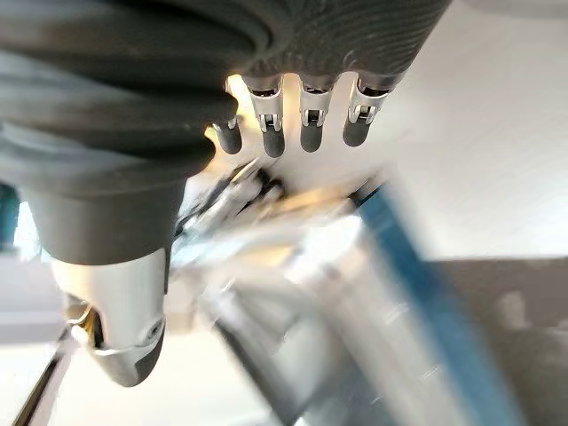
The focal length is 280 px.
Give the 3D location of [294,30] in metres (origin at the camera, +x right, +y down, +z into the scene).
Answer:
(0.006, -0.048, 0.068)

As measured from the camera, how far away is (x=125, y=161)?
0.062 meters

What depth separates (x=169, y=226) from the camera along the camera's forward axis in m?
0.092

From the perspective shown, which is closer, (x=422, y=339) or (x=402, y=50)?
(x=402, y=50)

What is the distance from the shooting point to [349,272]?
0.202 meters

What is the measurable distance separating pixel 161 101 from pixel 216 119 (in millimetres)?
16

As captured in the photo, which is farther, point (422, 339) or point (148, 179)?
point (422, 339)

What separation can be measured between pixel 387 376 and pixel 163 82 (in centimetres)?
22.8

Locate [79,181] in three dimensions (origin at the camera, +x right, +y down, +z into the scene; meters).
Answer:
(-0.041, -0.010, 0.060)

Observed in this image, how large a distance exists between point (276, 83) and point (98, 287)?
4.71 inches

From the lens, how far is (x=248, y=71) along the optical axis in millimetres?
86

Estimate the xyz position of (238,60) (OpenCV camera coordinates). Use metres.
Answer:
(-0.007, -0.038, 0.065)

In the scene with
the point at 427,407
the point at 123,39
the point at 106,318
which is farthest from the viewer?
the point at 427,407

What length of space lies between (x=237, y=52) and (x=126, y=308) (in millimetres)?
95

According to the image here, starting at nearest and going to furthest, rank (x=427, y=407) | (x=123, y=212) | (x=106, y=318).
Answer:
(x=123, y=212) → (x=106, y=318) → (x=427, y=407)

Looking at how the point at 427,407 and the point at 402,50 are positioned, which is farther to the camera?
the point at 427,407

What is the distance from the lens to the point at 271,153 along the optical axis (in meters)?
0.222

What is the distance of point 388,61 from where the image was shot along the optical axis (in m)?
0.084

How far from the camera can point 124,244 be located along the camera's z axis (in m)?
0.081

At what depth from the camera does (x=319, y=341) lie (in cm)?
22.8

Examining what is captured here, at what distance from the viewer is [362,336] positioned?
207 millimetres

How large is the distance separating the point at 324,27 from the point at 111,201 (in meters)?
0.068
